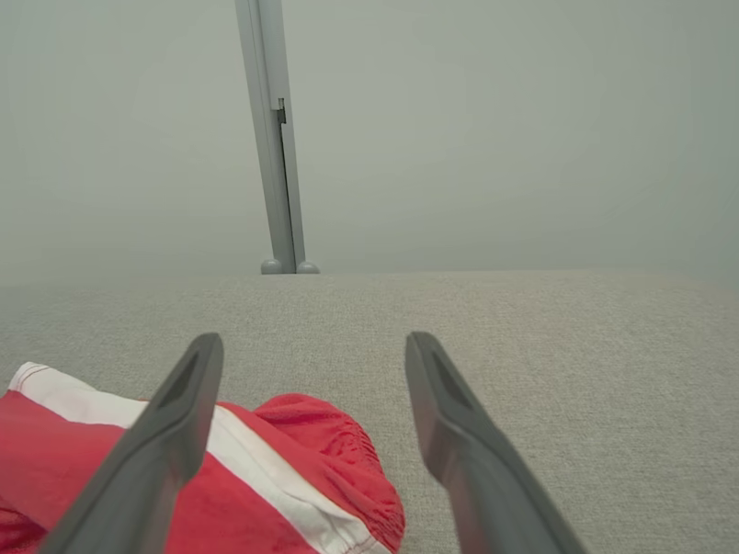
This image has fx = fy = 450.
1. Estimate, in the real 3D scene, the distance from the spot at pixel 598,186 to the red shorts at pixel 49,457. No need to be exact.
746 mm.
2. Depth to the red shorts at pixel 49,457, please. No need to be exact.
180 mm.
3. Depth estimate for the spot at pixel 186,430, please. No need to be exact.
75 mm.
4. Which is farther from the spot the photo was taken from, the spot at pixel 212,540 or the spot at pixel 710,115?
The spot at pixel 710,115.
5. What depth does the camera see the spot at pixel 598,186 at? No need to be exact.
718 mm.
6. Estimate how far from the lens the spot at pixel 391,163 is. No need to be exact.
705 mm.
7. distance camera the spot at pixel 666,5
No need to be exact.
607 mm.
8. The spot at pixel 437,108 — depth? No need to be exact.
668 mm.
